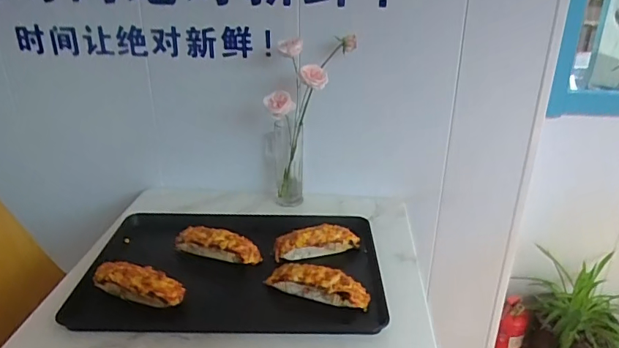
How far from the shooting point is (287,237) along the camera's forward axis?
1.084 m

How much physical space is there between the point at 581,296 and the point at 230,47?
4.186 feet

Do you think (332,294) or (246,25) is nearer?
(332,294)

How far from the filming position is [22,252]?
43.01 inches

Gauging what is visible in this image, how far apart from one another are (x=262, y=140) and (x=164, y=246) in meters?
0.391

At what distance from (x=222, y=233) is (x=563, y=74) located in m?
0.829

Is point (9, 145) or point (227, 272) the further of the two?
point (9, 145)

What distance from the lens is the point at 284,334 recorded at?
2.796ft

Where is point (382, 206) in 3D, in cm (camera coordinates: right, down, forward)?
(21.0, 9.4, 137.3)

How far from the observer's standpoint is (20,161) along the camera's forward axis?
58.39 inches

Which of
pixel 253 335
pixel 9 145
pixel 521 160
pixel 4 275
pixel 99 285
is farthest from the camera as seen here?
pixel 9 145

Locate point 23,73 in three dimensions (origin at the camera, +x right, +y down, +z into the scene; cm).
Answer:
(-79.6, -28.0, 132.9)

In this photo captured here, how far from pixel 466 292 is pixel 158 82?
1.084 m

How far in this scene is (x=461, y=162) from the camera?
1.164 m

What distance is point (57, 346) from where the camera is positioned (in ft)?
2.628

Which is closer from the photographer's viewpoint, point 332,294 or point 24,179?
point 332,294

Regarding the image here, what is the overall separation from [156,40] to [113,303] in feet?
2.302

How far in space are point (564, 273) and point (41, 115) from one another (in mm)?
1706

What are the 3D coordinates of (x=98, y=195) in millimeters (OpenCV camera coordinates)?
(-681, 70, 1538)

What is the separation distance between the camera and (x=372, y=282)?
1036 millimetres

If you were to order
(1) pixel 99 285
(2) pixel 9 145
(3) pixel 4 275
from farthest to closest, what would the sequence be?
1. (2) pixel 9 145
2. (3) pixel 4 275
3. (1) pixel 99 285

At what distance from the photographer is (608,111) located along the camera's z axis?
140.0 centimetres

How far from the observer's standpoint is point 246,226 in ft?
4.058
